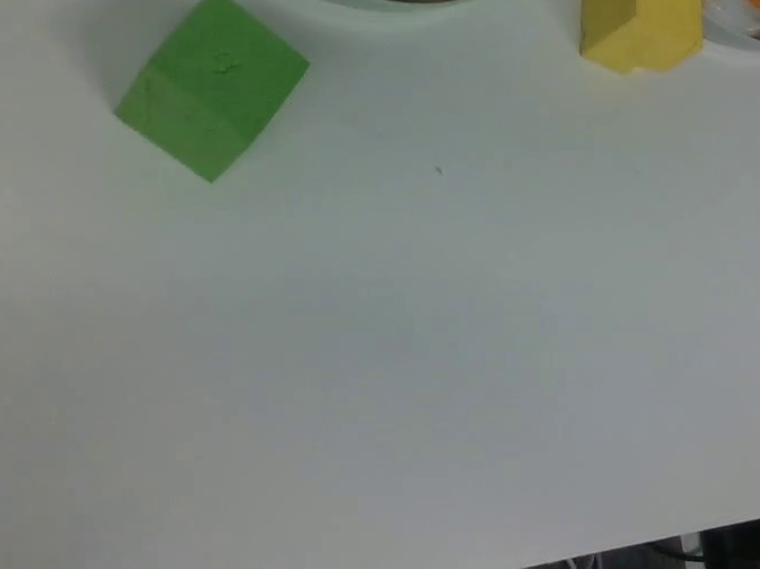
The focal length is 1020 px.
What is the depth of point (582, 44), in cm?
42.3
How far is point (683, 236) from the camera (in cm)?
42.0
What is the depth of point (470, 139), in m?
0.37
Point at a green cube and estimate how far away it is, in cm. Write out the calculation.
Position in the image: (213, 83)
Edge pixels: (164, 150), (260, 22)
Size in the image = √((260 - 164)² + (150 - 22)²) = 160 px
True size ≈ 4.7 cm
Distance = focal length · true size / size in the image = 1020 · 4.7 / 160 = 30.0 cm
